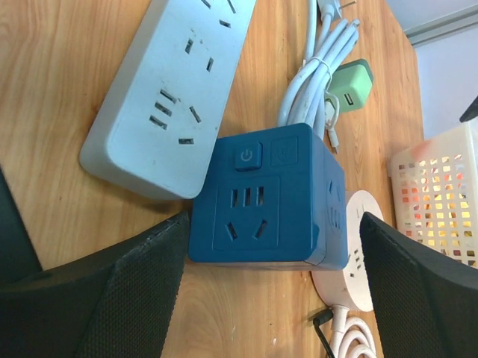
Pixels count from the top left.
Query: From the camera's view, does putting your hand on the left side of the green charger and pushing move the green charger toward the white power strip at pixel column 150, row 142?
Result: no
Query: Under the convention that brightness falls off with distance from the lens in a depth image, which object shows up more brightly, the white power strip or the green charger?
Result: the white power strip
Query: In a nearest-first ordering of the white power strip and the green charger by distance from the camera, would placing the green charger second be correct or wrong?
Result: correct
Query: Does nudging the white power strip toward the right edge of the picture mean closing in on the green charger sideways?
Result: yes
